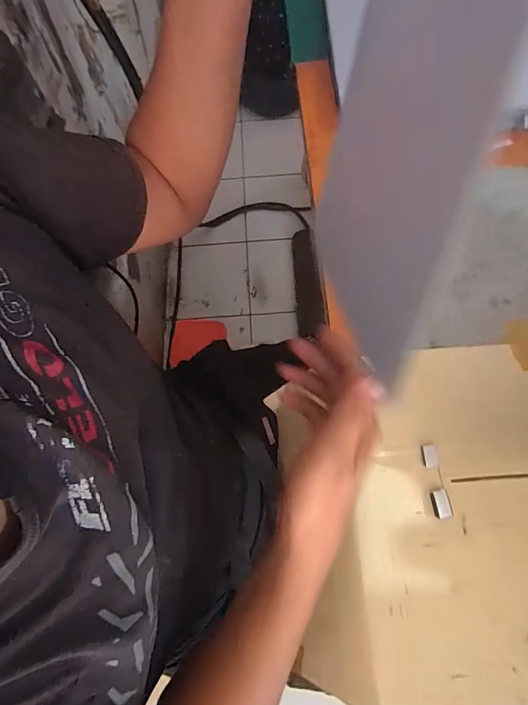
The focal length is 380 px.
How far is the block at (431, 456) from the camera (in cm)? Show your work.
Edge pixels: (427, 444), (432, 468)
True size ≈ 2.3 cm
Apparent size = √((432 - 427)² + (468 - 444)²) = 25 px
Distance from the camera = focal length × true size / apparent size = 380 × 2.3 / 25 = 35.0 cm
